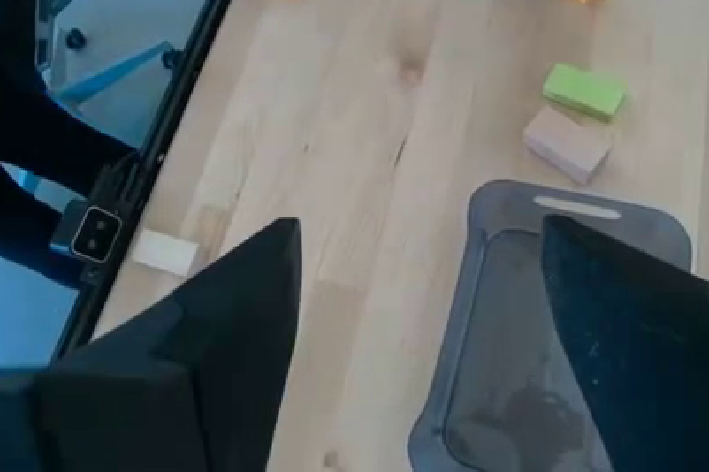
Q: Which way should you move, and how far in each direction, so you point directly at the grey tray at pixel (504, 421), in cm?
A: Right by 8.3 centimeters, then down by 26.2 centimeters.
Q: Depth reading at the grey tray, in cm?
A: Approximately 40.2 centimeters.
Q: For alignment with the plain tan block at pixel (563, 142), is a left correction of the hand required? Return a boolean.
A: False
